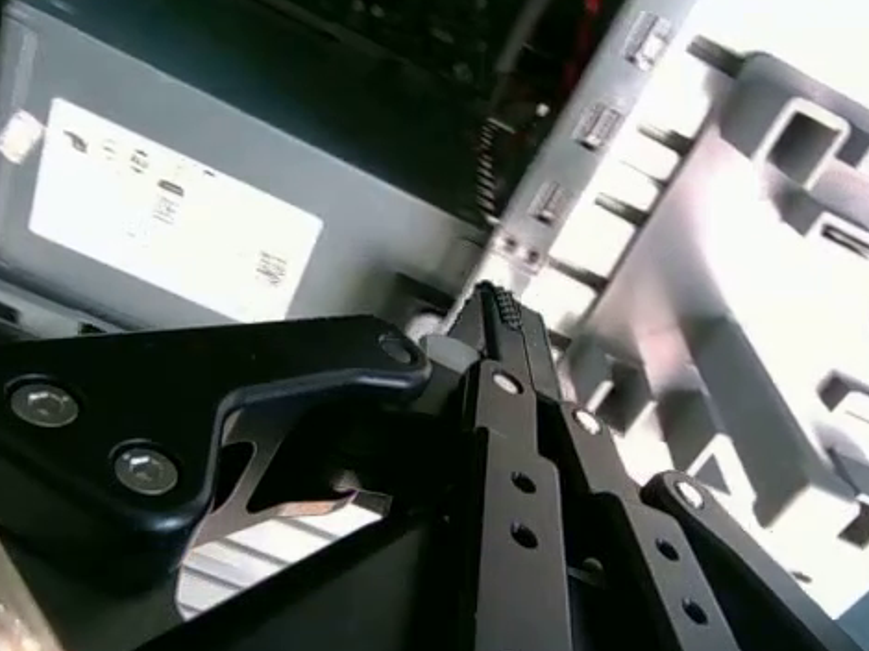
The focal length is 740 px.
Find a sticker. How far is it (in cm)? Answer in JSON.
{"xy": [121, 198], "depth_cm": 21.1}
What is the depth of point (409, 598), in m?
0.079
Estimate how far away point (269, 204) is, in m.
0.210
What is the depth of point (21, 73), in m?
0.194
